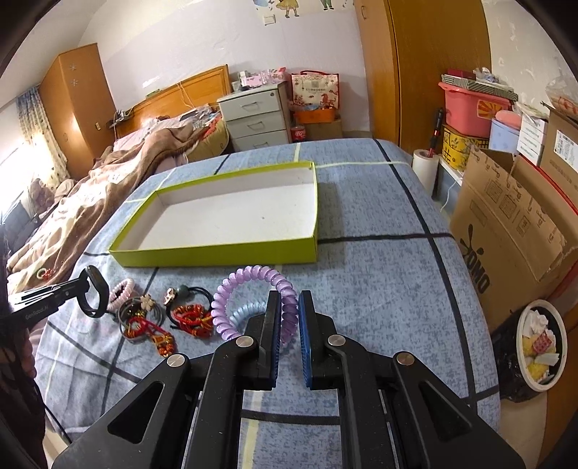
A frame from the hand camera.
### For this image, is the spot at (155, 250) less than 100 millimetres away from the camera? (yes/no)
No.

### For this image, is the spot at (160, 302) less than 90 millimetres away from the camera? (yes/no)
No.

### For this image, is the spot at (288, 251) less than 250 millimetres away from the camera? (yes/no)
Yes.

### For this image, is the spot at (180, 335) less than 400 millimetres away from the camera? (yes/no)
Yes.

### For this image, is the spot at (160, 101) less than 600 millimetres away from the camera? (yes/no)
No.

